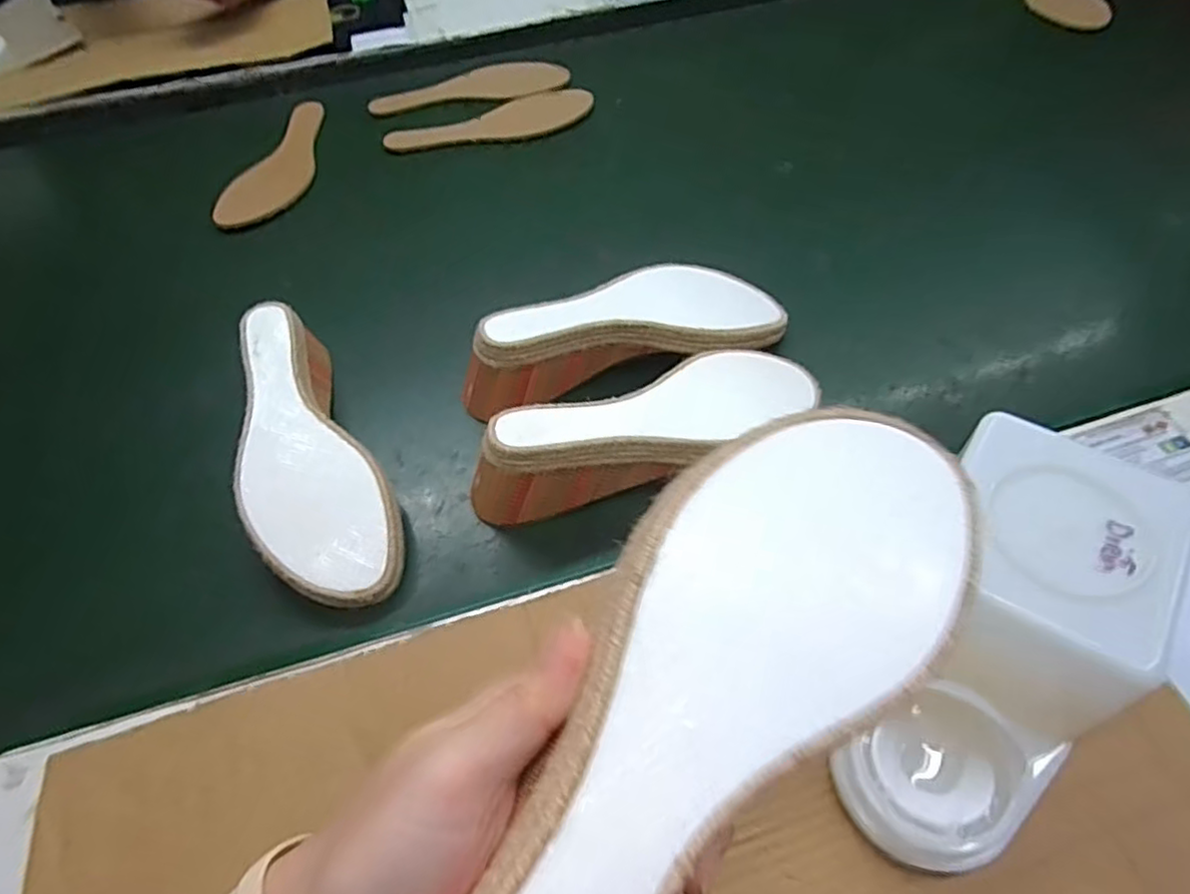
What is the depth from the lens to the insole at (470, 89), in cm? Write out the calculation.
Edges: (372, 100), (570, 74)
Actual size across the view ≈ 23.8 cm
Size in the image = √((570 − 372)² + (100 − 74)²) = 200 px
Focal length ≈ 680 px
Depth = focal length × actual size / size in the image = 680 × 23.8 / 200 = 80.9 cm
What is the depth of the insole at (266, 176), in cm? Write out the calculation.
Edges: (323, 105), (216, 228)
Actual size across the view ≈ 17.9 cm
Size in the image = √((323 − 216)² + (228 − 105)²) = 163 px
Depth = focal length × actual size / size in the image = 680 × 17.9 / 163 = 74.7 cm
